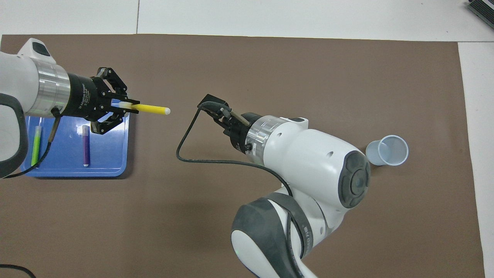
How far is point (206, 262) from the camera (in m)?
0.823
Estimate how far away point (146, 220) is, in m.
0.840
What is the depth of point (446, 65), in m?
0.925
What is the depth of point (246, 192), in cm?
85.7
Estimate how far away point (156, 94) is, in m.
0.897
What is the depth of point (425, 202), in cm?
85.7
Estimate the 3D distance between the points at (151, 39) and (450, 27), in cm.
106.5
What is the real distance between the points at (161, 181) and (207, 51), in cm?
47.1
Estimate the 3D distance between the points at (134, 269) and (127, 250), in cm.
6.3
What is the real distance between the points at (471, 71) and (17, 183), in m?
1.573
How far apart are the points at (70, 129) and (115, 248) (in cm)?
41.7
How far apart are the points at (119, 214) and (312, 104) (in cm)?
72.1
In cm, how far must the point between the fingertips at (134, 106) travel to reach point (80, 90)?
16.6
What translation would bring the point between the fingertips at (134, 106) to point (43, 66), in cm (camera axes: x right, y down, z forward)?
-4.5, -3.4, -21.5
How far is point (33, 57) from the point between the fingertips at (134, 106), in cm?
22.3
